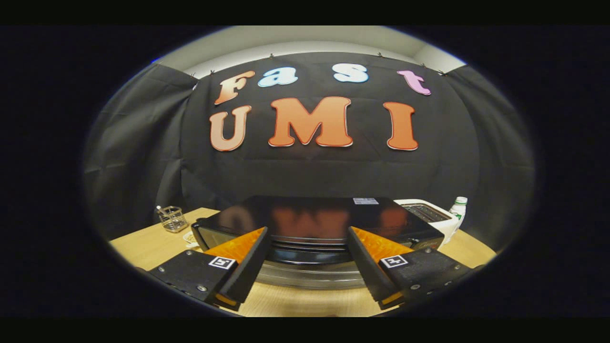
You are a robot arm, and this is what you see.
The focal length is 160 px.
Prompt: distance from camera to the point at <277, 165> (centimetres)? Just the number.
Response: 74.4

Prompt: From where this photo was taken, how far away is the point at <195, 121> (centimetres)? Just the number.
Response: 77.5

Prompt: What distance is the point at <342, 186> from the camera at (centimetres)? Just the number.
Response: 70.4

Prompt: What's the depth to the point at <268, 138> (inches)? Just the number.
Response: 28.8

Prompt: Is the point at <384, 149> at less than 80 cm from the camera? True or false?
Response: true

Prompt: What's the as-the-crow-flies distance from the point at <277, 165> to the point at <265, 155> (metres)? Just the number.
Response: 0.087

